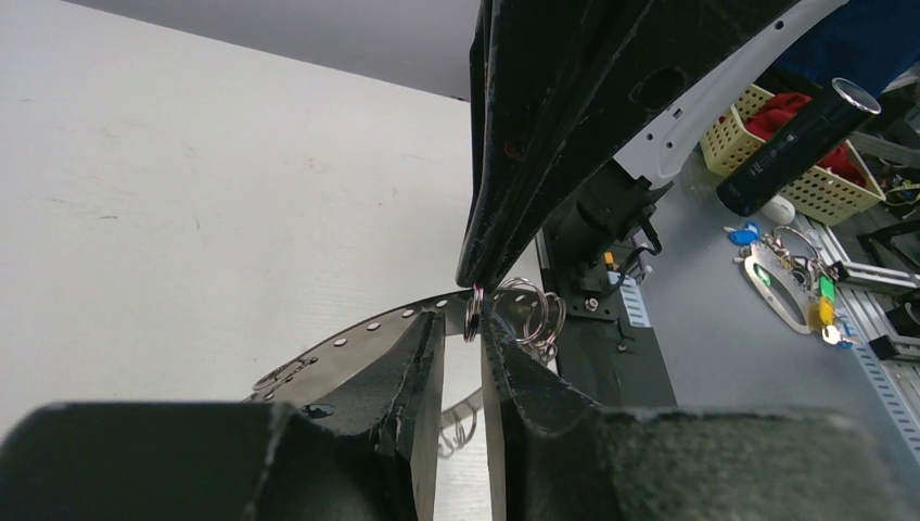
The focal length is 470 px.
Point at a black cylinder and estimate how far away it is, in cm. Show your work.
Location: (841, 107)
Opposite edges: (780, 128), (811, 166)
Size in pixels = sqrt((811 - 780)**2 + (166 - 128)**2) = 49 px
Physical size ~ 6.7 cm
Depth = focal length * physical size / size in pixels = 470 * 6.7 / 49 = 64.3 cm
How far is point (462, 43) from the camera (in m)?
0.648
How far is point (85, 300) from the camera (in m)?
0.357
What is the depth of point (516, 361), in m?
0.099
